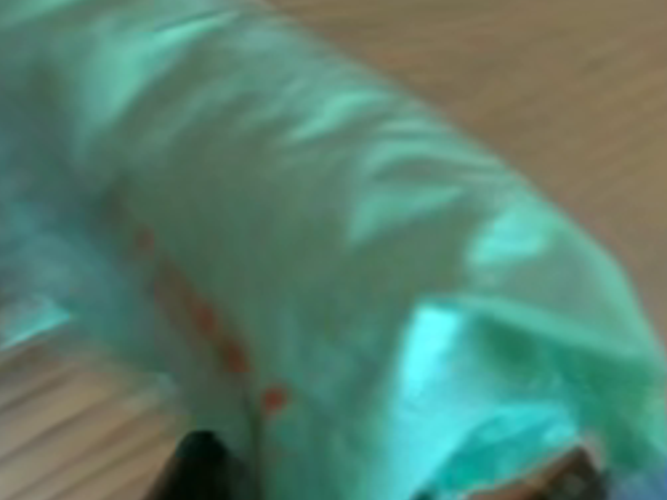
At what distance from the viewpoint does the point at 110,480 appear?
0.634 feet

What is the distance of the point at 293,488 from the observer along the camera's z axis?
0.257ft

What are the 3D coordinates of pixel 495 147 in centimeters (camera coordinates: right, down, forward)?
(5.0, -3.2, 26.5)

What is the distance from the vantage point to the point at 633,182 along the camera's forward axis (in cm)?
36.0

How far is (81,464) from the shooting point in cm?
18.5

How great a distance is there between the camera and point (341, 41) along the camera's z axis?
19.7cm

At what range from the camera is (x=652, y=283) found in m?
0.423

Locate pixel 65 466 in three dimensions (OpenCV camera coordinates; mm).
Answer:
(-56, 45, 182)

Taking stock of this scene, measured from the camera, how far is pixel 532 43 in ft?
0.860

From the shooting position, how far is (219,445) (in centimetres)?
8.9

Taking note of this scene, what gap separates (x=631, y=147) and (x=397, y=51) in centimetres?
16.8

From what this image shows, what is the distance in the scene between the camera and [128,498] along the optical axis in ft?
0.655

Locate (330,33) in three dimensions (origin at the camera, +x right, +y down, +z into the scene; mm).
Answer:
(-1, -49, 193)
